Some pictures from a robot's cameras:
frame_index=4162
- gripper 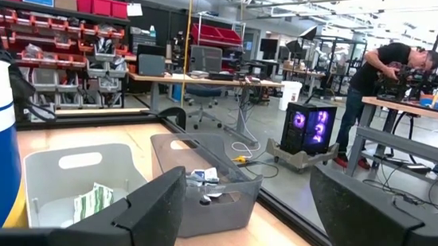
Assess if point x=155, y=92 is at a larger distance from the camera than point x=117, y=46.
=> yes
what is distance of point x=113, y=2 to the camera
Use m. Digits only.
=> 2.08
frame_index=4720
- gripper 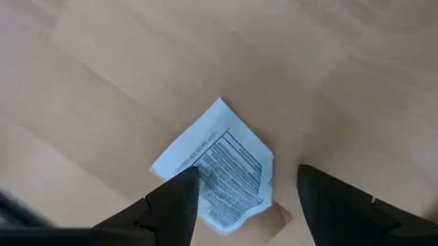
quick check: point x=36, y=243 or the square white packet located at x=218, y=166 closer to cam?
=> point x=36, y=243
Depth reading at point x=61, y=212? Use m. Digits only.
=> 0.14
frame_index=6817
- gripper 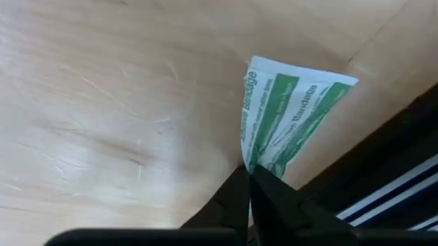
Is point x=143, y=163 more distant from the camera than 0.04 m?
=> yes
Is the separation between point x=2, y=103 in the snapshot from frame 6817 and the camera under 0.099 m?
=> yes
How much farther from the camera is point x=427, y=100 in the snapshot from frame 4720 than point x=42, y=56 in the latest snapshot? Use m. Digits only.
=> 0.03
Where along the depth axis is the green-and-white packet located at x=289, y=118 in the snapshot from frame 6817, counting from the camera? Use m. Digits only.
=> 0.09
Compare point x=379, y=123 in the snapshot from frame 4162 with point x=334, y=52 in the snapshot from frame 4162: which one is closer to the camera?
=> point x=379, y=123 in the snapshot from frame 4162
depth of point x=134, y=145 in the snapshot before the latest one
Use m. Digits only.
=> 0.12
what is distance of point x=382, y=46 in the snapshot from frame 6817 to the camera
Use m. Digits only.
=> 0.07
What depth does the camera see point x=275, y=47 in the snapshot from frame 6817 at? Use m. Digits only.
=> 0.07
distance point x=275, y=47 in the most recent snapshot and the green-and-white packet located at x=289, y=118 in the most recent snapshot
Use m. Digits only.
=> 0.03
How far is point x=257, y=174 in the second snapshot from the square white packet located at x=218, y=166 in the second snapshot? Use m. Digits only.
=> 0.02
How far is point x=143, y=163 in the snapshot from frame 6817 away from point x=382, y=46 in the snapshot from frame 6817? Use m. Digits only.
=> 0.08
